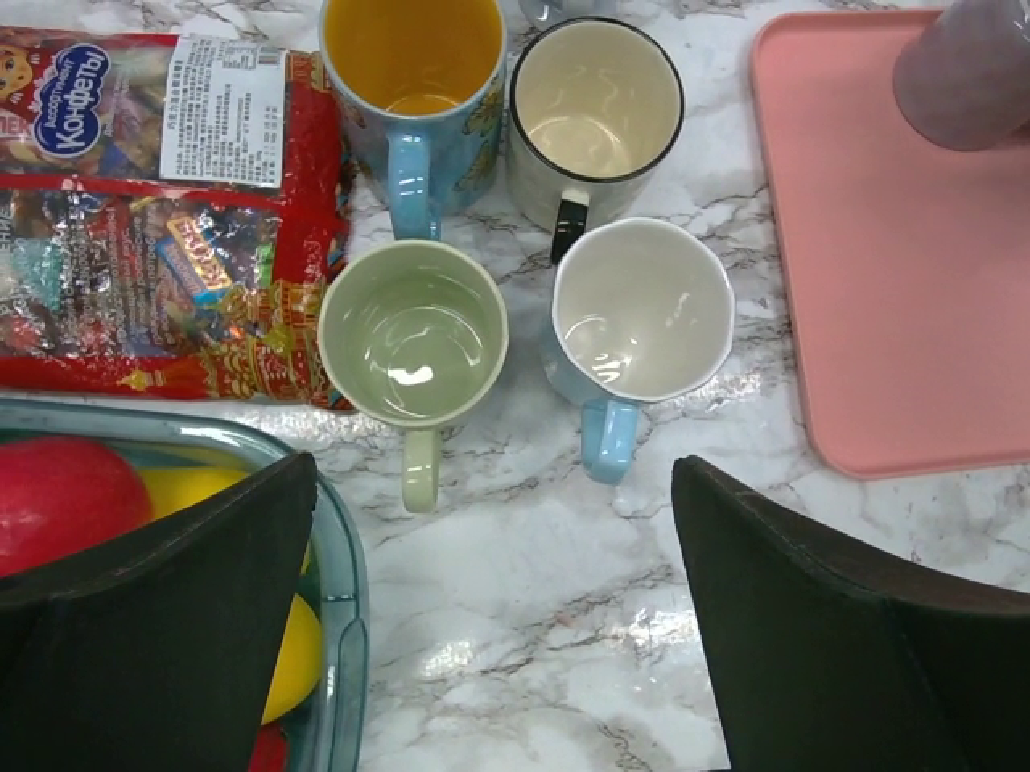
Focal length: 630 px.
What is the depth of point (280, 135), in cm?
34.4
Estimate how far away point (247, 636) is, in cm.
11.2
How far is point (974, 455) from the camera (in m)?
0.394
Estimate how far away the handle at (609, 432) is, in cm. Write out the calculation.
True size ≈ 3.8 cm
Opposite edges: (609, 399), (609, 483)
Size in the image = 483 - 399 = 84 px
Depth = focal length · true size / size in the image = 630 · 3.8 / 84 = 28.5 cm
